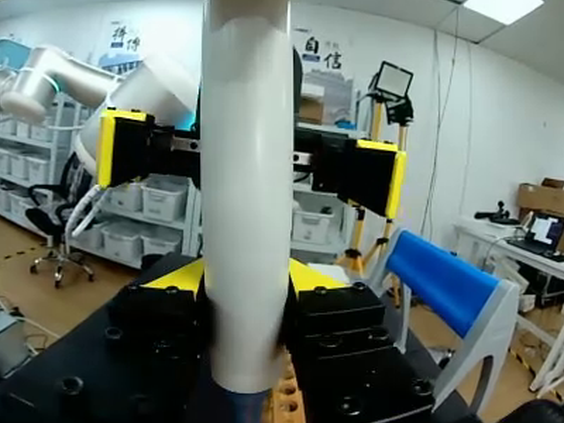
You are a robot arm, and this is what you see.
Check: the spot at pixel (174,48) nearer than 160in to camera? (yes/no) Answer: Yes.
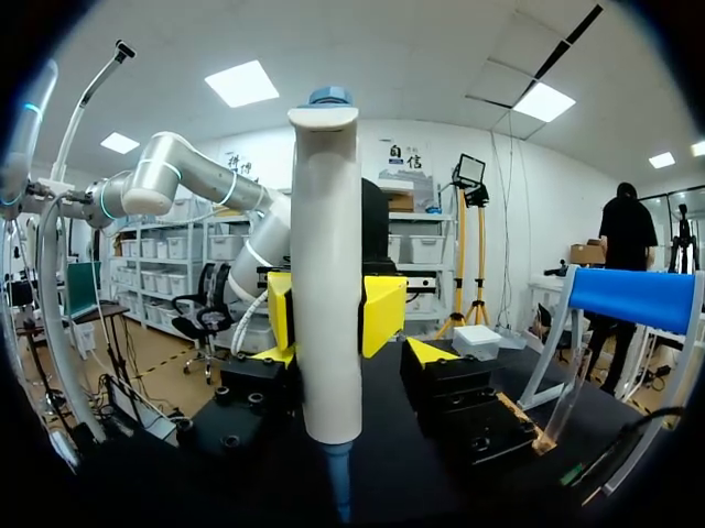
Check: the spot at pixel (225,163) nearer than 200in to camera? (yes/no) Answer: Yes.
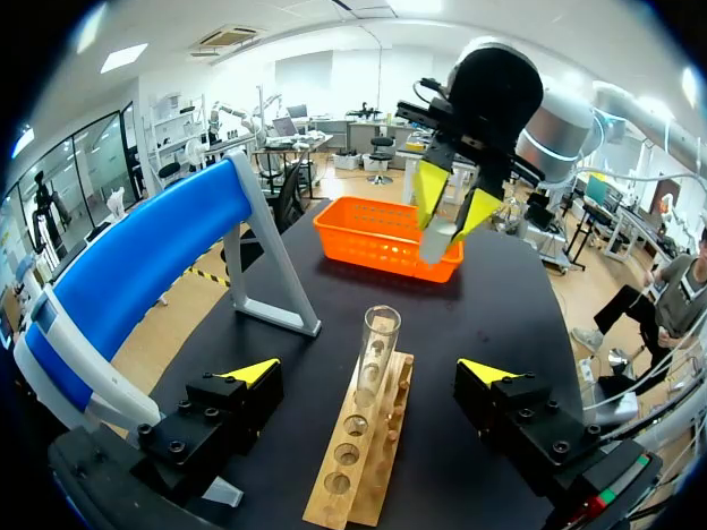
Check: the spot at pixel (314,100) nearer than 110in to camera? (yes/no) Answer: No.
